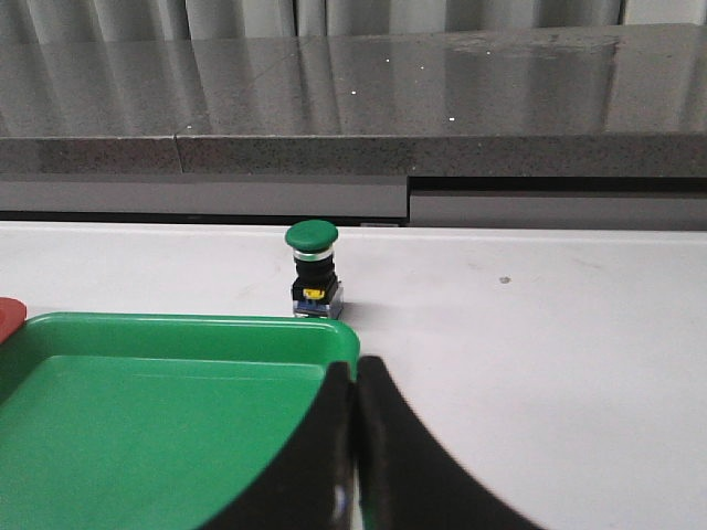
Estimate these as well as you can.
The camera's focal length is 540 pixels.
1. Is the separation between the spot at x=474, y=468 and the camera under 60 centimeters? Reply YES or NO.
YES
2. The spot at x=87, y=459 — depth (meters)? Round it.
0.32
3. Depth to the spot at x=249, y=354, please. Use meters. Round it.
0.38
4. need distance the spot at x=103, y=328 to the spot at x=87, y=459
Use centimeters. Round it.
10
